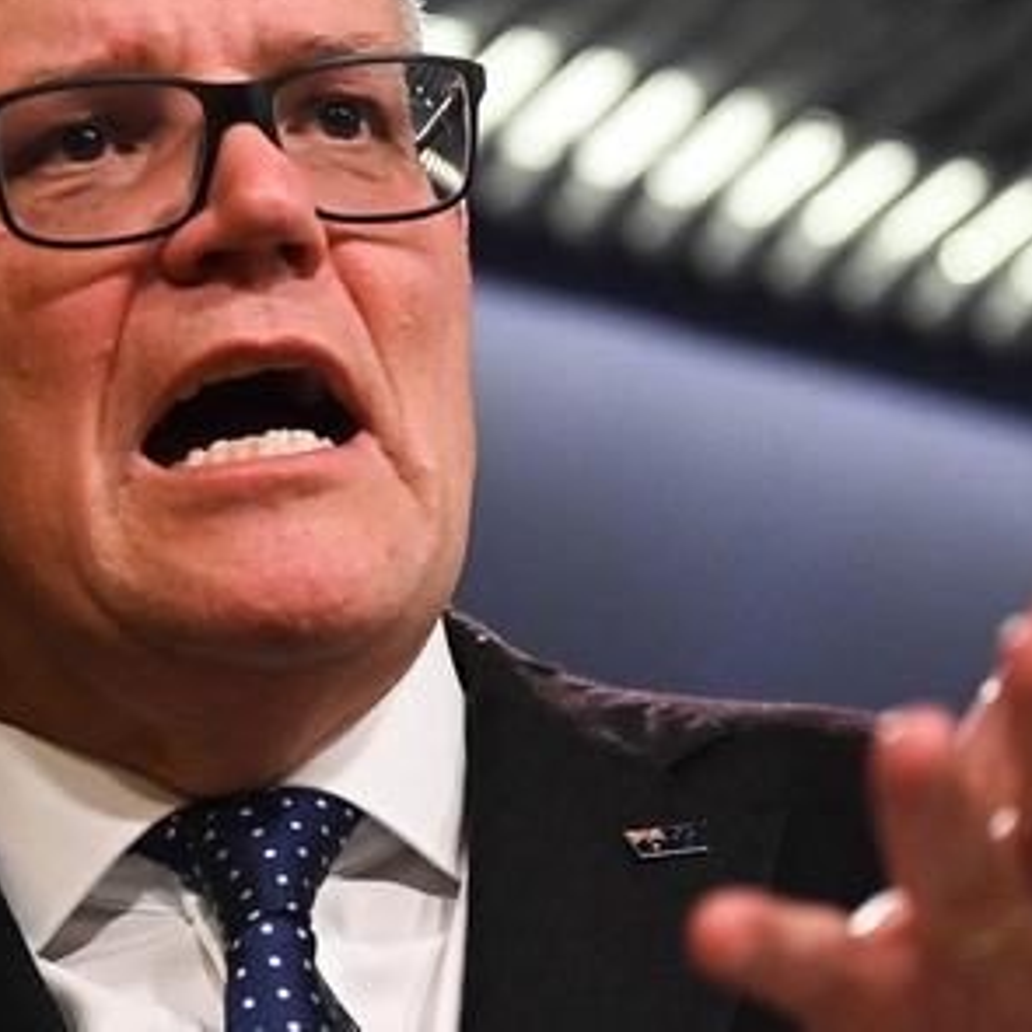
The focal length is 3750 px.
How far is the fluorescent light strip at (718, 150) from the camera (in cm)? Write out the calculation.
Opposite edges: (657, 206), (767, 98)
Physical size ≈ 24.2 cm
Size in the image = √((767 - 657)² + (206 - 98)²) = 154 px
Depth = focal length · physical size / size in the image = 3750 · 24.2 / 154 = 589.3 cm
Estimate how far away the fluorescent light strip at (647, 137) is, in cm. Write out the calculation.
Opposite edges: (583, 185), (695, 78)
Physical size ≈ 24.1 cm
Size in the image = √((695 - 583)² + (185 - 78)²) = 155 px
Depth = focal length · physical size / size in the image = 3750 · 24.1 / 155 = 583.1 cm
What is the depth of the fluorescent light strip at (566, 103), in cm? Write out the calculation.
Opposite edges: (507, 165), (623, 52)
Physical size ≈ 24.9 cm
Size in the image = √((623 - 507)² + (165 - 52)²) = 162 px
Depth = focal length · physical size / size in the image = 3750 · 24.9 / 162 = 576.4 cm
